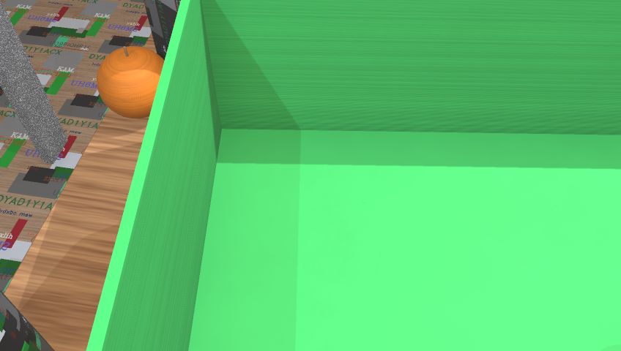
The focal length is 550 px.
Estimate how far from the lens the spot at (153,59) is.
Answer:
20.4 in
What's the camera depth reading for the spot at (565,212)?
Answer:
19.0 in
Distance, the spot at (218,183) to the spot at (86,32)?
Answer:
75.7 in
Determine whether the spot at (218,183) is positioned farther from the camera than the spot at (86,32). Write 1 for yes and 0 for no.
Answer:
0
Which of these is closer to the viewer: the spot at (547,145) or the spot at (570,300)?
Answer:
The spot at (570,300)
